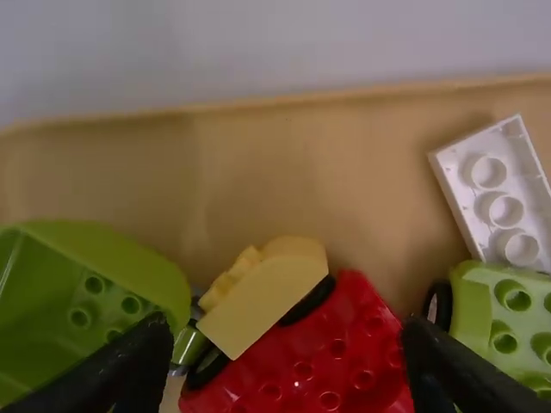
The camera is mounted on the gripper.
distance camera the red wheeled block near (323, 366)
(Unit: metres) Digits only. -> 0.123
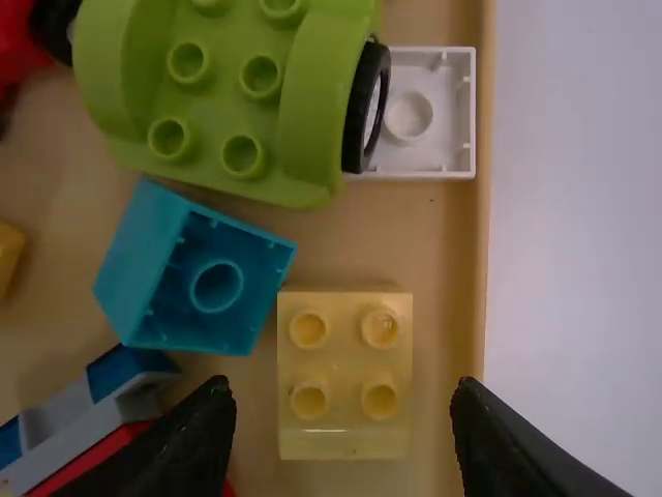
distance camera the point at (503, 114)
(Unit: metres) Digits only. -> 0.115
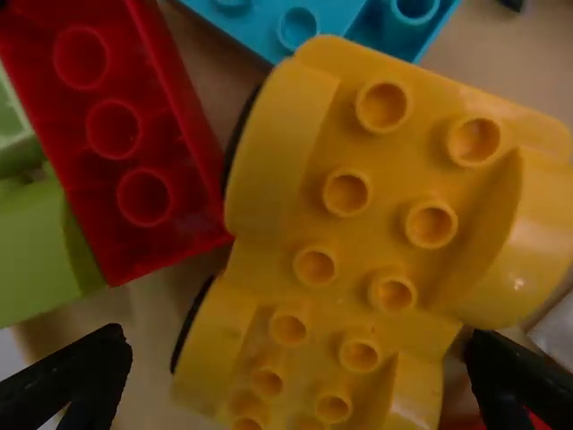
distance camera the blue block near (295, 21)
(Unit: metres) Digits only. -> 0.072
